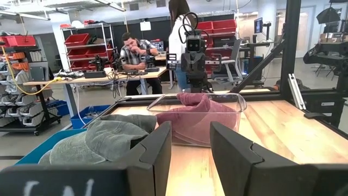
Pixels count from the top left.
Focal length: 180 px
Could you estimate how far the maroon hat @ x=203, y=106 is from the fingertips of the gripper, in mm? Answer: 340
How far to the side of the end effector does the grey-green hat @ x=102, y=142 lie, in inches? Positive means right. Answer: -5.2
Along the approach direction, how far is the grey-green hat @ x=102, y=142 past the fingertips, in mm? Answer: 157
